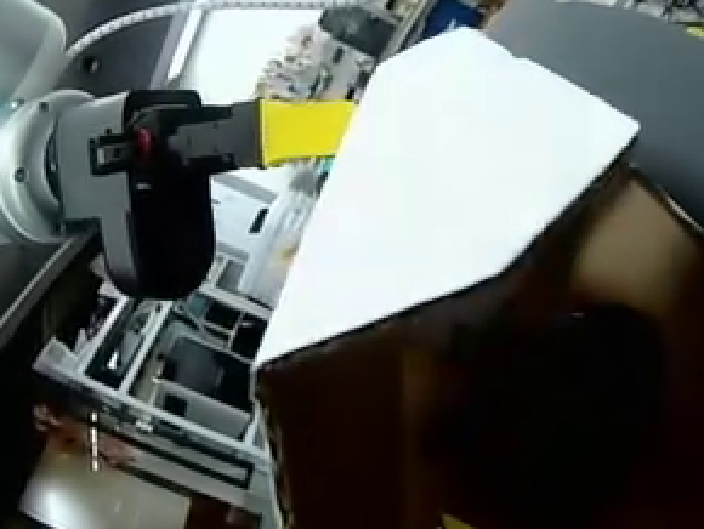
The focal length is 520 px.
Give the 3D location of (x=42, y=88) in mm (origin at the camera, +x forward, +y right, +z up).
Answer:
(349, -254, 152)

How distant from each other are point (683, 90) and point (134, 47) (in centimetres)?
529.9

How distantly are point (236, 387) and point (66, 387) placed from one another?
117.3 cm

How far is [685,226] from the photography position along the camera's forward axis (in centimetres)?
14.5

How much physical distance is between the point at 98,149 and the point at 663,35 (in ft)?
0.892

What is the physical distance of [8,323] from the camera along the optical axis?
11.151ft

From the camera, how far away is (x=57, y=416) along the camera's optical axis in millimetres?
2770

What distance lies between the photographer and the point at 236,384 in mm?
3395

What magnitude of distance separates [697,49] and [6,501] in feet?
17.933

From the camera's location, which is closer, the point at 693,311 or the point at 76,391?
the point at 693,311

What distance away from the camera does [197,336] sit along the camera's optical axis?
3704mm

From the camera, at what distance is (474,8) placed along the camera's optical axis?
408.8 centimetres

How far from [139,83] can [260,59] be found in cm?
125.4

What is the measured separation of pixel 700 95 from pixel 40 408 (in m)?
3.491

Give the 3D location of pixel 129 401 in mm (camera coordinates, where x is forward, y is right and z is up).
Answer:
(2849, -1373, -792)

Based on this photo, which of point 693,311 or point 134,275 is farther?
point 134,275

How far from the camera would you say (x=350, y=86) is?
194.68 inches

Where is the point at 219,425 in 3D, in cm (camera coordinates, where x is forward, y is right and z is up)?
(308.4, -86.1, -100.5)

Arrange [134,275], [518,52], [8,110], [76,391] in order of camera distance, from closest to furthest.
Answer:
[134,275] < [8,110] < [518,52] < [76,391]

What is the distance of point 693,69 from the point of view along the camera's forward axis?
17.0 centimetres

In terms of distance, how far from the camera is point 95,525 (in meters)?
4.465

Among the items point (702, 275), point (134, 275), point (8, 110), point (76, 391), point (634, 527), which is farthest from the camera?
point (76, 391)
